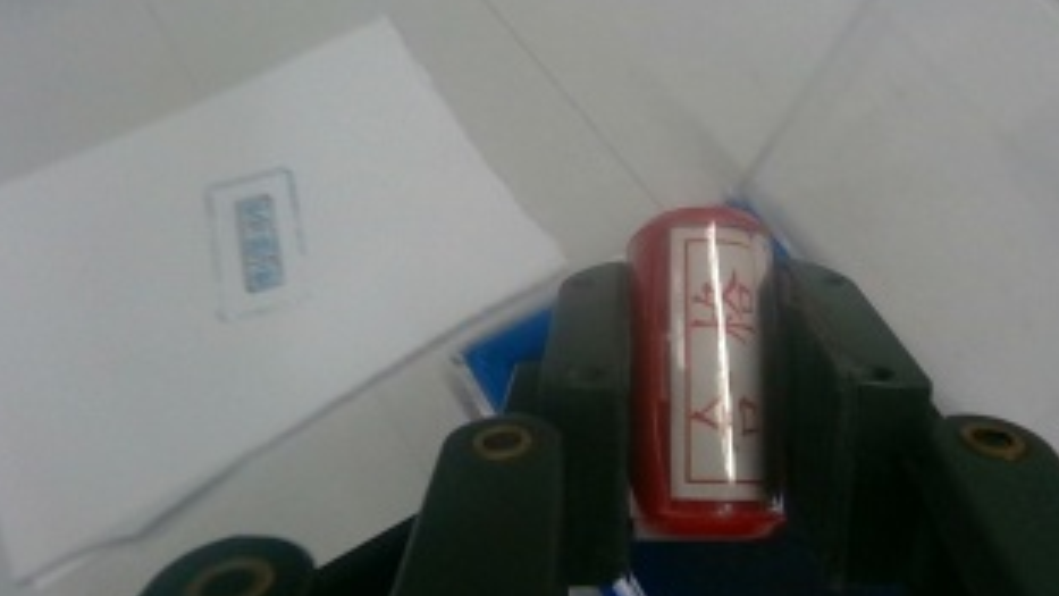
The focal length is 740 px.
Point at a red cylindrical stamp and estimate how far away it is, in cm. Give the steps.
Pixel: (699, 253)
Opposite edges: (697, 208), (709, 535)
Size in the image = √((709 - 697)² + (535 - 208)²) = 327 px
True size ≈ 4.2 cm
Depth = focal length × true size / size in the image = 740 × 4.2 / 327 = 9.5 cm
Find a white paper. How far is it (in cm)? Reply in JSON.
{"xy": [148, 345], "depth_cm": 18.9}
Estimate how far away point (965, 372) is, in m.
0.194
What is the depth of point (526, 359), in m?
0.174
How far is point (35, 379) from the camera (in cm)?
18.4
